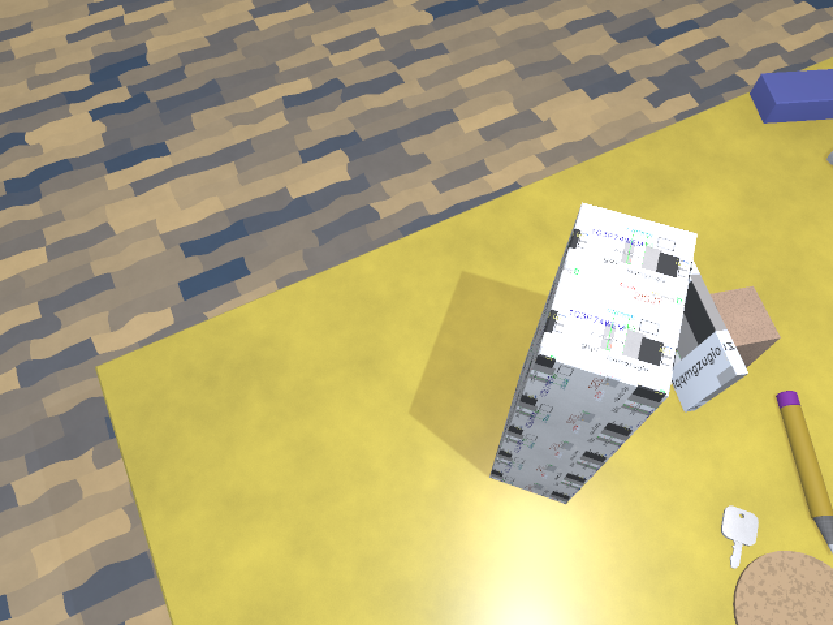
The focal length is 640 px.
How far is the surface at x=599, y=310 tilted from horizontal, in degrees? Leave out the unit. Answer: 0
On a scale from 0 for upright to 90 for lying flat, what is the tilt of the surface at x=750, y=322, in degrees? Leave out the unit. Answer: 90
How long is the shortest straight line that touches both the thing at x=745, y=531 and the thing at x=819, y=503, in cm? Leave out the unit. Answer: 4.1
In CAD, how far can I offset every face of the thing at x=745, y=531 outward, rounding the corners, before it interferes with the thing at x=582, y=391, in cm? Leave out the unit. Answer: 12.1
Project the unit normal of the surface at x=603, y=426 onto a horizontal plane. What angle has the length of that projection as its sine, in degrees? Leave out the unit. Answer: 90
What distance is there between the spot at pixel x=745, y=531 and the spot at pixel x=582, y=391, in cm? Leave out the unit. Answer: 27.8
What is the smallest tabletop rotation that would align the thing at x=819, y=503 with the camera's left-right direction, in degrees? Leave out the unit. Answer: 90
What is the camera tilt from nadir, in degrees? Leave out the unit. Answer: 29
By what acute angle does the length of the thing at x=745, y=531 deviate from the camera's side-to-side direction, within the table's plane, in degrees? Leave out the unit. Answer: 68
